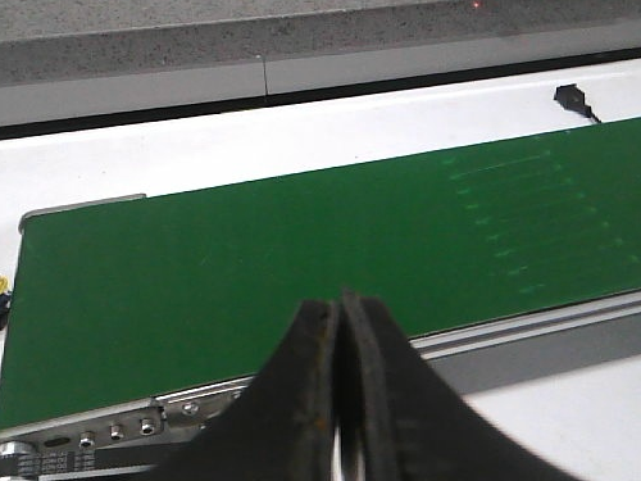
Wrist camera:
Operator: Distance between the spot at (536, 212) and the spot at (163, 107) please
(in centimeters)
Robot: Straight line: 36.8 centimeters.
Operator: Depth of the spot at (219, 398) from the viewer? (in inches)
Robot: Its depth is about 12.9 inches.
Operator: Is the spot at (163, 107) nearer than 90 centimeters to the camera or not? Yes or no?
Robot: Yes.
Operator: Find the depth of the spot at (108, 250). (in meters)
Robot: Somewhere near 0.391 meters.
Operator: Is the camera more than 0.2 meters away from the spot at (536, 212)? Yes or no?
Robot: Yes.
